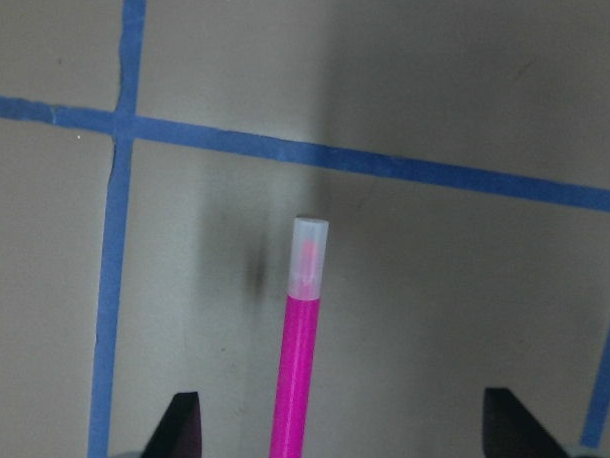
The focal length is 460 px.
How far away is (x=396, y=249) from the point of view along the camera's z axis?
8.18 inches

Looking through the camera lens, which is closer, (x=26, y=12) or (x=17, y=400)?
(x=26, y=12)

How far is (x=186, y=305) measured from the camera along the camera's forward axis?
8.49 inches

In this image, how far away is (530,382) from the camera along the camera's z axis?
0.218 m

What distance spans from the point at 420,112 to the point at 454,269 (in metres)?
0.071

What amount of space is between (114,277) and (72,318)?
0.030 metres

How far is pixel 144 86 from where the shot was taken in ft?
0.653

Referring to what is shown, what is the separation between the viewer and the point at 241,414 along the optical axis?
22.2 cm

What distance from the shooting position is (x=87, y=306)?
0.216m

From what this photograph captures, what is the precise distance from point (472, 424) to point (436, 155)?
12.9cm

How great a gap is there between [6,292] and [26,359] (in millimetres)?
33

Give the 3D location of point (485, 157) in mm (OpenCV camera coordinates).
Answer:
(78, -31, 201)

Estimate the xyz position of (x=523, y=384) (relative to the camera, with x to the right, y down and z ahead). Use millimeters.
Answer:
(103, 73, 218)

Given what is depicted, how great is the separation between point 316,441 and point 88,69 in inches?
7.79

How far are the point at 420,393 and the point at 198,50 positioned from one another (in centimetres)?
18.4

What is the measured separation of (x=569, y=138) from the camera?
199 mm

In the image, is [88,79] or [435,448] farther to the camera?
[435,448]

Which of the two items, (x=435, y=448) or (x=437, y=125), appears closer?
(x=437, y=125)

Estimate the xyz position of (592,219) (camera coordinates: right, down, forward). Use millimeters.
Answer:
(127, -4, 205)

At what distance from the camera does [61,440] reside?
227 millimetres

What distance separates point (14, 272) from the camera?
0.213 m
